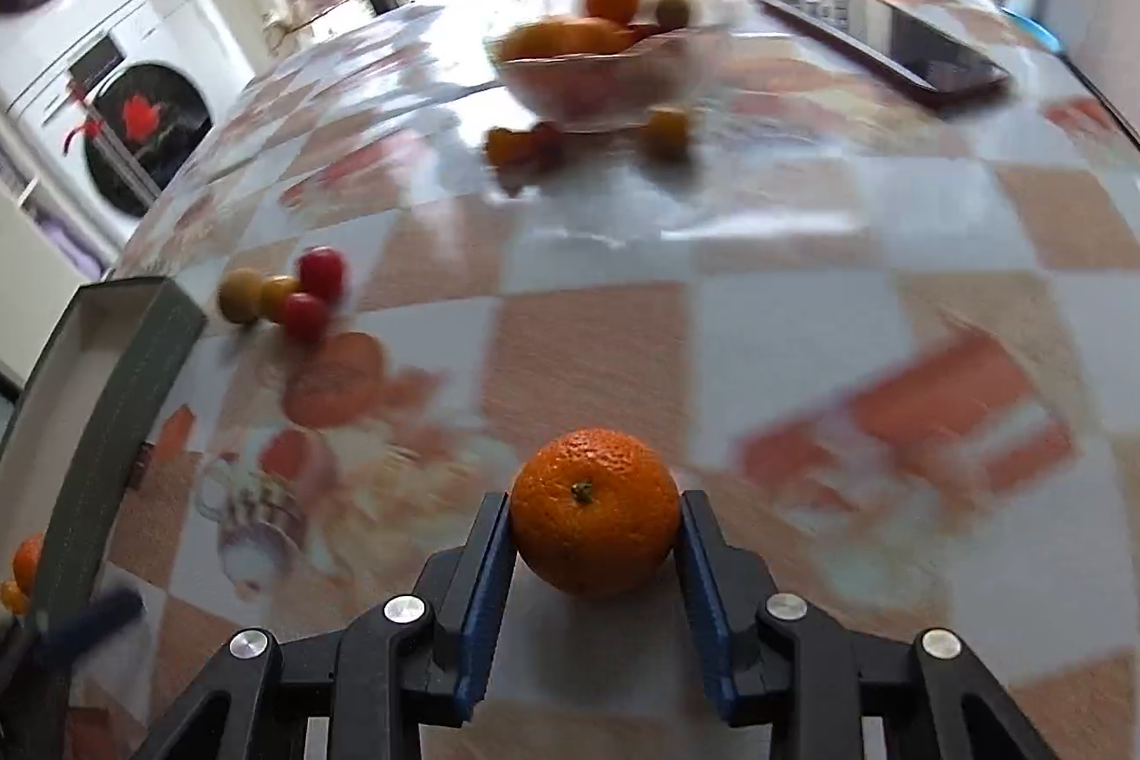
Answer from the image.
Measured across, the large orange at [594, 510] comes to 3 centimetres.
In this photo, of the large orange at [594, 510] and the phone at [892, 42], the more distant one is the phone.
